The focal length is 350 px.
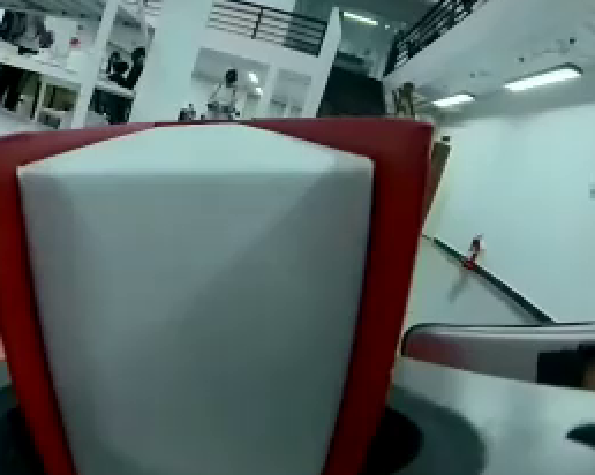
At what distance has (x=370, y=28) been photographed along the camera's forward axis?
22.549 ft

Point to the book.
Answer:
[194,372]

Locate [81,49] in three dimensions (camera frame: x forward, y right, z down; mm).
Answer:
(1246, -968, -872)

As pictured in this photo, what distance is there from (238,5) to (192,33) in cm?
606.8

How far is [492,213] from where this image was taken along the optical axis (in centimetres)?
474.5

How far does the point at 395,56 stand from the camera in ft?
22.547

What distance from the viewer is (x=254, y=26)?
6.615 meters

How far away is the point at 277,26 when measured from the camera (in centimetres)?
666.9

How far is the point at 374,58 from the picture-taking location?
7.095m

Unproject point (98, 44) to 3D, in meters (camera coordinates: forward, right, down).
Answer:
(1.221, -0.859, -0.862)

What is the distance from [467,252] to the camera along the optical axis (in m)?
5.093

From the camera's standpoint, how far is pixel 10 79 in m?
2.472
